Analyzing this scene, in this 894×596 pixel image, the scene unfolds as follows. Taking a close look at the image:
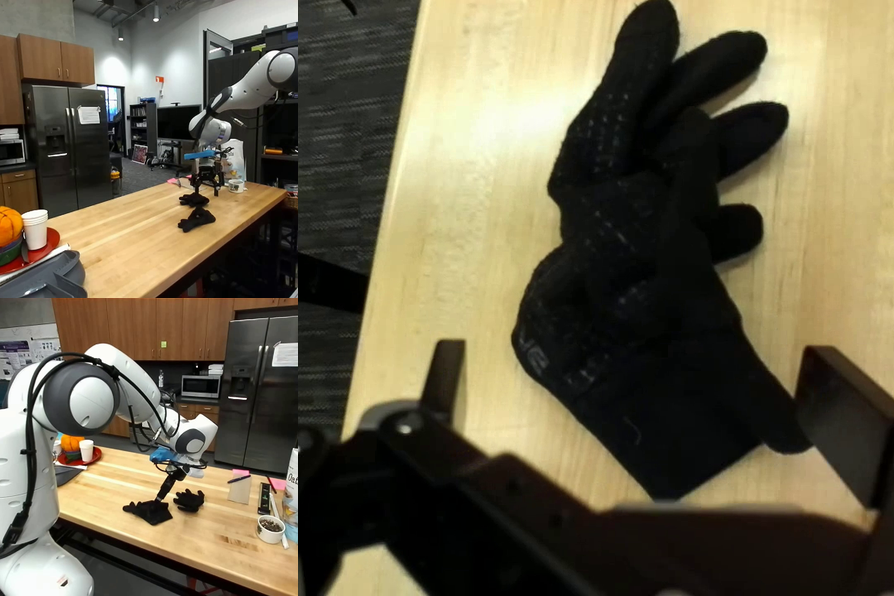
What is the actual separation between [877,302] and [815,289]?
23 millimetres

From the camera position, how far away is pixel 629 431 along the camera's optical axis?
0.777ft

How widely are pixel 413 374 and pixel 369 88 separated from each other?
1.257 m

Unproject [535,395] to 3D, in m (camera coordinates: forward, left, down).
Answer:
(0.255, 0.026, 0.041)

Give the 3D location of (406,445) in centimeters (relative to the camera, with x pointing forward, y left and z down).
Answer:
(10.4, 3.3, 2.6)

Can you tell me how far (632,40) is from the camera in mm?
250

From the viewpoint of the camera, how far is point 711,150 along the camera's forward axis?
0.228 m

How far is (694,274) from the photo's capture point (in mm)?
200

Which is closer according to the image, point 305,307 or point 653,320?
point 653,320

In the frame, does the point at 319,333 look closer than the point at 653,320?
No

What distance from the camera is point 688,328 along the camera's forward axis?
0.673 feet

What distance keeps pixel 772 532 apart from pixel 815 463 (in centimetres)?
16.3

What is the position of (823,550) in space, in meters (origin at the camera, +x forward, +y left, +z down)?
(0.091, -0.032, 0.036)

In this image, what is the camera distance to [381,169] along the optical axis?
4.255 feet

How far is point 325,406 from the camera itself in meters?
1.252

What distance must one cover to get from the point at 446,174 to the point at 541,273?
0.248ft

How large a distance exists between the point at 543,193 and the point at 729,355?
111 mm

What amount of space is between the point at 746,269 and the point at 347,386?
1.178 m

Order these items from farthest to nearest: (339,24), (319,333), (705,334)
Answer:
(339,24)
(319,333)
(705,334)

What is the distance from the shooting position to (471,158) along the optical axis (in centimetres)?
27.2

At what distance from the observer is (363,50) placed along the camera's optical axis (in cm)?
134.0

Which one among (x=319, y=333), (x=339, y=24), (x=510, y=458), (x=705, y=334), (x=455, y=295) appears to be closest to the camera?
(x=510, y=458)

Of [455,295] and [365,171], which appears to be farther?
[365,171]
